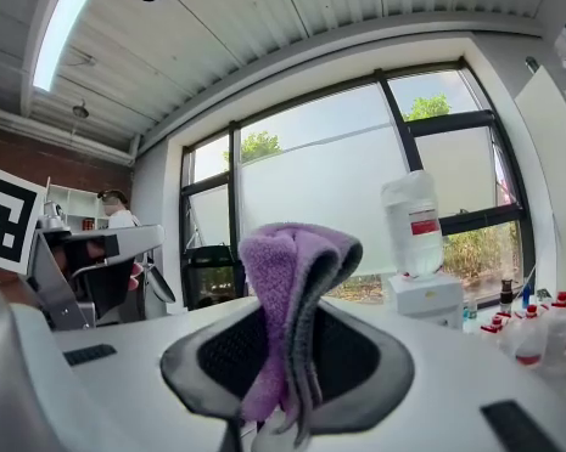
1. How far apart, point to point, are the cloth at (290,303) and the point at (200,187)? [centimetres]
About 238.4 cm, straight-line.
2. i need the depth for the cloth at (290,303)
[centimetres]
9.2 cm, roughly.
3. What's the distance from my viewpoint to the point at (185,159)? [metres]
The depth is 2.348 m.
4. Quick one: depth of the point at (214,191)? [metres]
2.151 m, roughly.
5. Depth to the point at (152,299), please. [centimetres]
It's 173.3 cm away.
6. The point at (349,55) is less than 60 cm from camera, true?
no
